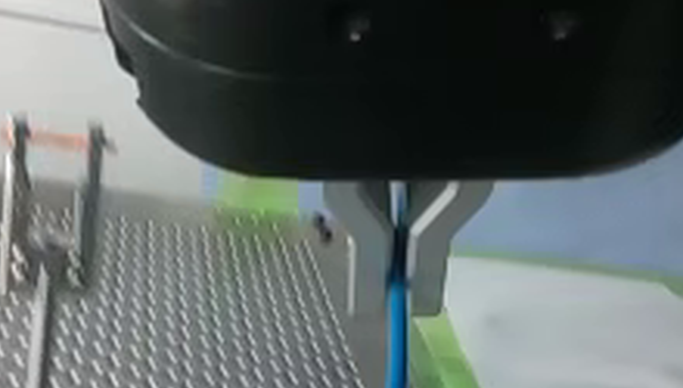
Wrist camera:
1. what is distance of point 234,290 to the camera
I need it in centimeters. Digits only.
62.6
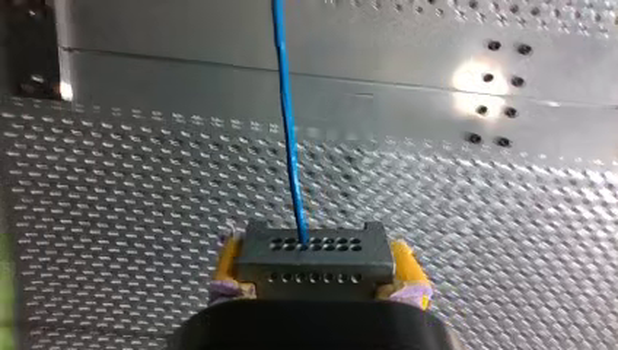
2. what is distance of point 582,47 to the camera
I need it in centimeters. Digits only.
42.5
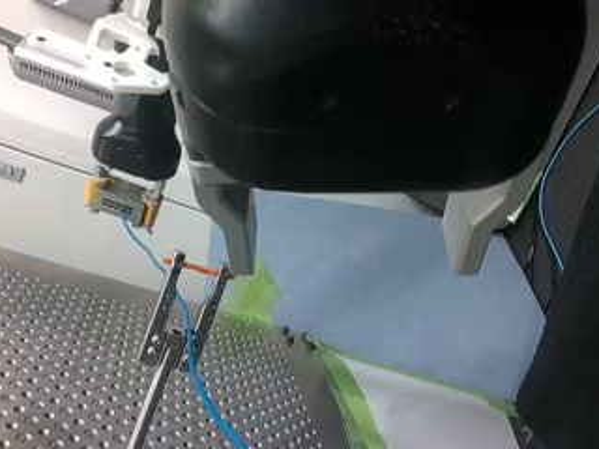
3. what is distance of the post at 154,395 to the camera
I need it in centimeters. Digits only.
31.1
